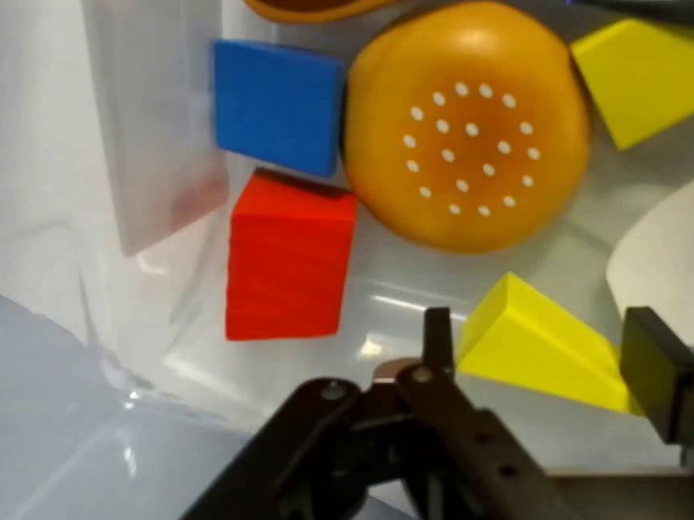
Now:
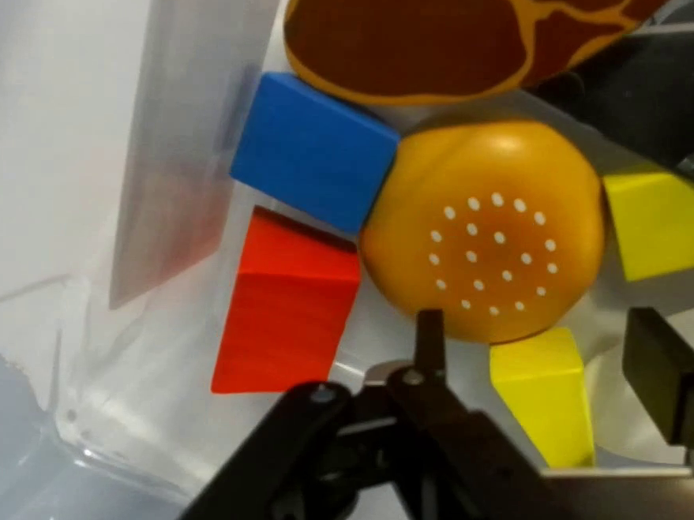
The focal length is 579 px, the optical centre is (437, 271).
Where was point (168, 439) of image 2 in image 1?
[213, 377]
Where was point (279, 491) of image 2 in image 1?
on the gripper
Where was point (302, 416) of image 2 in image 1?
on the gripper
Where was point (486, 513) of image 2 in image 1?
on the gripper
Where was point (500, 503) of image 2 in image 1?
on the gripper
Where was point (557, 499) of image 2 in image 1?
on the gripper
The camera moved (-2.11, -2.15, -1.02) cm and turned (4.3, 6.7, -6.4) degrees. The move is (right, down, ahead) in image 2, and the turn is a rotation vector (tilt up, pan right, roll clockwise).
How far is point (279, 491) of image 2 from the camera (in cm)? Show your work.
In image 1: it moves with the camera, so can't triangulate
Estimated depth: about 8.9 cm
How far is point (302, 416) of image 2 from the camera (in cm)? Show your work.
In image 1: it moves with the camera, so can't triangulate
Estimated depth: about 10.8 cm
